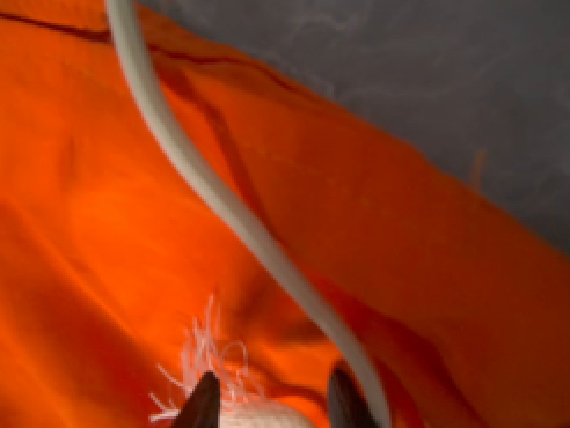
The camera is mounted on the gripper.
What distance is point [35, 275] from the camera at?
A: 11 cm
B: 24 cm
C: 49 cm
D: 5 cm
A: 11 cm
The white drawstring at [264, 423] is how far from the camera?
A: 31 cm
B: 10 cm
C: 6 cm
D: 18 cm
B: 10 cm
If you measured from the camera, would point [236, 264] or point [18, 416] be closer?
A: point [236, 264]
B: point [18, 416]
A: point [236, 264]
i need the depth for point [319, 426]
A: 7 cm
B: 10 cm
B: 10 cm
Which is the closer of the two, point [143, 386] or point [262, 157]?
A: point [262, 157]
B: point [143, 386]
A: point [262, 157]
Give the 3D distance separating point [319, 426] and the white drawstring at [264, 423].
2 cm
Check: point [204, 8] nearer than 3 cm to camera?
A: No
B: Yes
A: No
